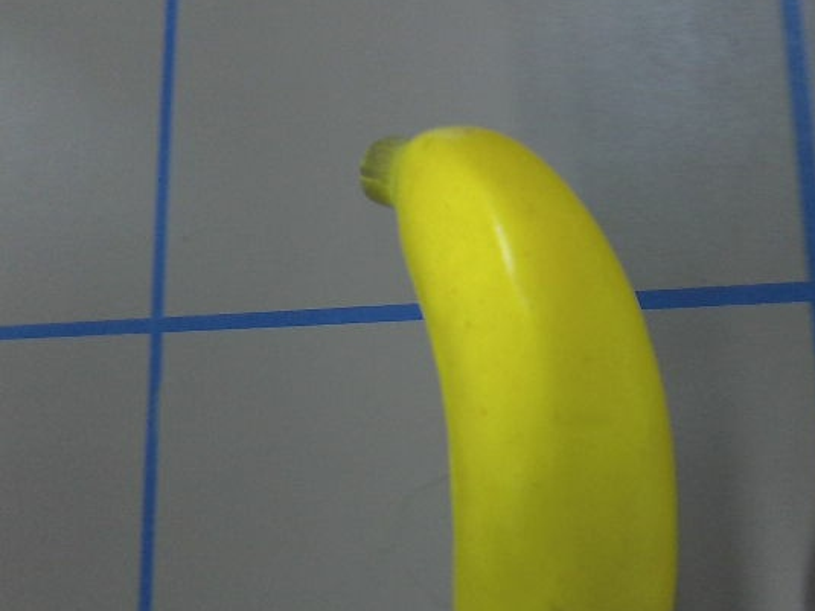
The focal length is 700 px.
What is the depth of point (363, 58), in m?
0.444
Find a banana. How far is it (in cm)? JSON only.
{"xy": [564, 489], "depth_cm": 12.2}
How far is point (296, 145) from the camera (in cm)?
45.2
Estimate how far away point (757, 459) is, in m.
0.349
